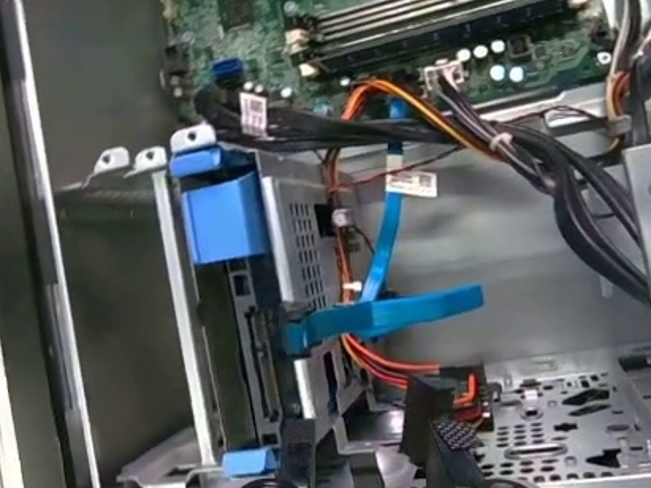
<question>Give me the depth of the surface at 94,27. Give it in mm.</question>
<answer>296 mm</answer>
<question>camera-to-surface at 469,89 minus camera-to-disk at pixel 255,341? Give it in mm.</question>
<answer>108 mm</answer>
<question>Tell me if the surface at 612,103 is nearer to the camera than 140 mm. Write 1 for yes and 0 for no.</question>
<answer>0</answer>
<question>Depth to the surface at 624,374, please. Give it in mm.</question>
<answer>312 mm</answer>
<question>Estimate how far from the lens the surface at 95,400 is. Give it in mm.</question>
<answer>259 mm</answer>
